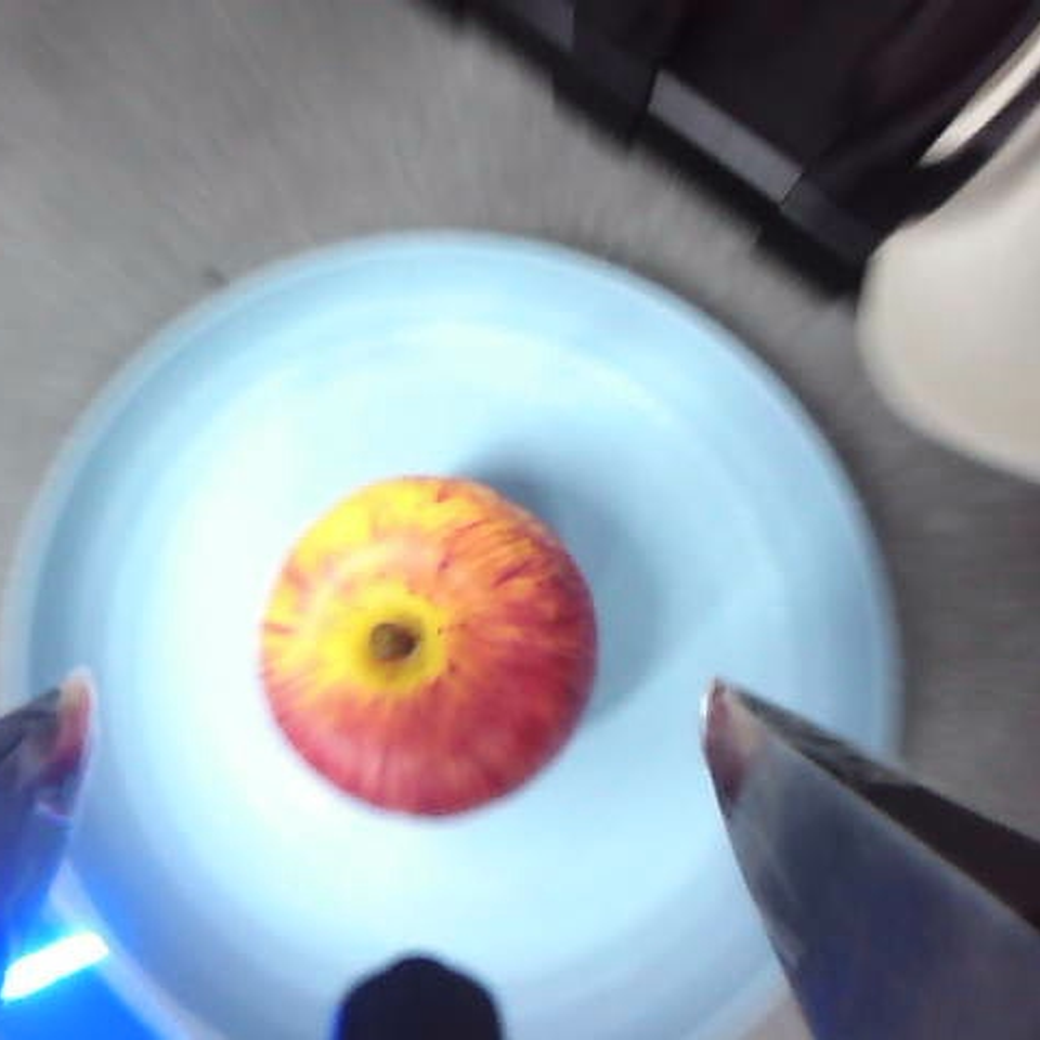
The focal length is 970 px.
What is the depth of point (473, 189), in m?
0.24
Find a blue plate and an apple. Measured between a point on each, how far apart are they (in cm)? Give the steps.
Blue plate: pixel (523, 367), depth ~ 23.7 cm
Apple: pixel (432, 629), depth ~ 17.2 cm
Offset across the image ~ 6.1 cm
Depth offset = 23.7 - 17.2 = 6.5 cm
Straight-line distance = sqrt(offset across the image**2 + depth offset**2) = sqrt(6.1**2 + 6.5**2) = 8.9 cm
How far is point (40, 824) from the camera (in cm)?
9.1
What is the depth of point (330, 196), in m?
0.25
